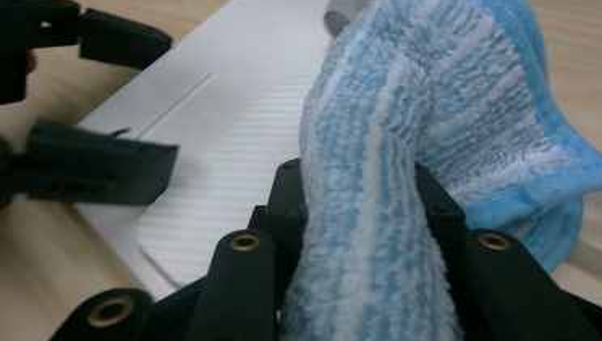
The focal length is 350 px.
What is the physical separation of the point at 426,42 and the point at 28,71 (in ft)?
0.605

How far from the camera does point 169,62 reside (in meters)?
0.179

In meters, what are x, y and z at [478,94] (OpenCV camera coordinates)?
(0.044, -0.019, 0.084)

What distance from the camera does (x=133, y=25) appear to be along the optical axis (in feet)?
0.591

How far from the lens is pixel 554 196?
0.083 metres

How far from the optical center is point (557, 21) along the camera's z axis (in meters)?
0.157

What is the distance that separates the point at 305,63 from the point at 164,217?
8.6 cm

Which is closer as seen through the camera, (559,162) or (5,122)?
(559,162)

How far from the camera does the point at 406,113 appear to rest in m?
0.082

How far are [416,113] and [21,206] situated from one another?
179 millimetres

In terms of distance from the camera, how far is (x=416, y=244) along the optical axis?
6.1cm

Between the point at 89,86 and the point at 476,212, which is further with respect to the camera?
the point at 89,86

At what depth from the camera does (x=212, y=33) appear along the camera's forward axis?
0.184 meters

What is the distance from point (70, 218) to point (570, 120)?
0.209 meters

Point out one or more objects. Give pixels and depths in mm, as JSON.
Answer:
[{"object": "cloth", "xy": [379, 236], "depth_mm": 60}]

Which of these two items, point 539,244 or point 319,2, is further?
point 319,2

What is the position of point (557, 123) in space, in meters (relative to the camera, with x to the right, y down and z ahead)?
(0.065, -0.012, 0.085)

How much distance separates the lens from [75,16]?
17.0 cm
